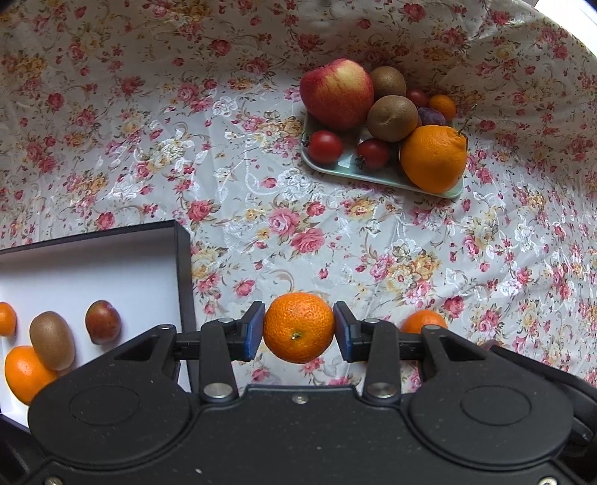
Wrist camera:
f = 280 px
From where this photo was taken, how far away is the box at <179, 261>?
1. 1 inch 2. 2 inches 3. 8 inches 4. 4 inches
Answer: 3.
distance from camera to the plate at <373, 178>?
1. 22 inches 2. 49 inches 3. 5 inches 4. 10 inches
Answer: 4.
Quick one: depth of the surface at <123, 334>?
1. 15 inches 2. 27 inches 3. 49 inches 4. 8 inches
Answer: 4.
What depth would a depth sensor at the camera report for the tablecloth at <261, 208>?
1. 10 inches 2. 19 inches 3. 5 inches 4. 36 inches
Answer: 1.
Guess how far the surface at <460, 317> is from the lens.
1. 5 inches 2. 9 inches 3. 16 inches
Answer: 2.
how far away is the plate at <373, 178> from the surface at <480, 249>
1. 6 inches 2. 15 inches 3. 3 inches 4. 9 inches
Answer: 1.
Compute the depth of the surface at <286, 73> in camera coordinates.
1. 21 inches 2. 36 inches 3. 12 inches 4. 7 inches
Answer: 3.
